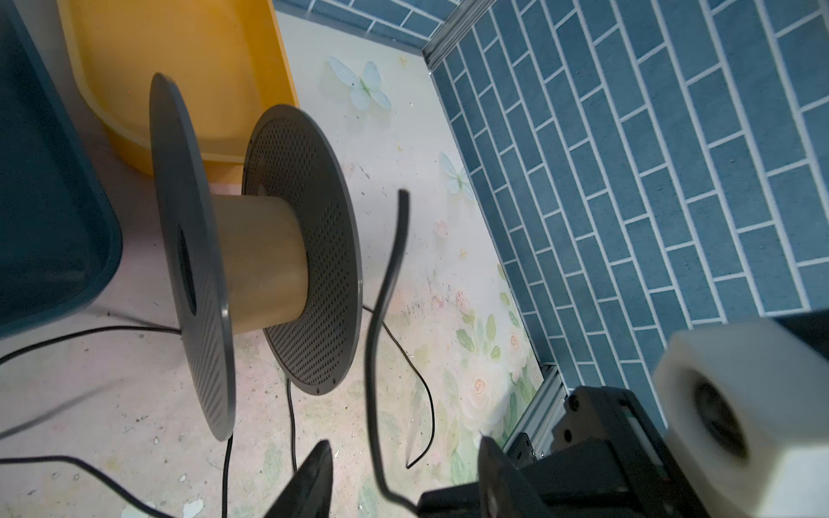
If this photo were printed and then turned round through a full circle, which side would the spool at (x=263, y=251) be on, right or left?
left
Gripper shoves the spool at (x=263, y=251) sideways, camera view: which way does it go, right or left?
left
